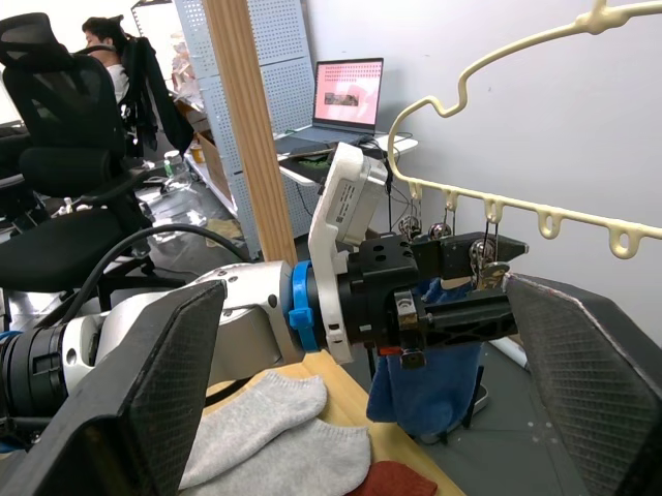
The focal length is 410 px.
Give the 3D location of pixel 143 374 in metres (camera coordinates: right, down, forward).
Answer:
(-0.030, 0.021, 0.065)

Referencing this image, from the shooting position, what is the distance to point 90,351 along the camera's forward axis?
212mm

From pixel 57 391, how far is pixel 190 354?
0.17 m

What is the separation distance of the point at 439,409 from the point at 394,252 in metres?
0.15

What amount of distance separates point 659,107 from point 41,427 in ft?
3.34

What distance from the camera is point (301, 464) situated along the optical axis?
1.179ft

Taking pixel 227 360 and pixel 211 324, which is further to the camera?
pixel 227 360

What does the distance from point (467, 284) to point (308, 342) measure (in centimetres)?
11.2

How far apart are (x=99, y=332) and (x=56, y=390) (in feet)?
0.12

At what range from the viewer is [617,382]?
2.58 inches

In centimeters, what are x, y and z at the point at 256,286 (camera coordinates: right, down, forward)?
(-4.1, 2.3, 22.4)

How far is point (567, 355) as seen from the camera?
0.08 m

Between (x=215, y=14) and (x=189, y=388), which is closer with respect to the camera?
(x=189, y=388)

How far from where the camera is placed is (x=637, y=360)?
63 millimetres

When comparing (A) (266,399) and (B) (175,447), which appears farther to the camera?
(A) (266,399)

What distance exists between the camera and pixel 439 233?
0.26 meters

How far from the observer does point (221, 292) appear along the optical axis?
0.10 meters

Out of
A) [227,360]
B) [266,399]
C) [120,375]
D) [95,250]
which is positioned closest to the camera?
[120,375]

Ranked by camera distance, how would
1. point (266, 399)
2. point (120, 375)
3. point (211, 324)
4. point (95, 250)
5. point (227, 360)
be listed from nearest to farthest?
point (120, 375) → point (211, 324) → point (227, 360) → point (266, 399) → point (95, 250)

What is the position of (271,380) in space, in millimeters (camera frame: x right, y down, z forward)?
(-66, 153, 450)

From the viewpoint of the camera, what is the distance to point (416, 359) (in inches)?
8.23

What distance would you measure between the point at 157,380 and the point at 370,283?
151 mm

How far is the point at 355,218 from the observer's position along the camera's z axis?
20.4 centimetres
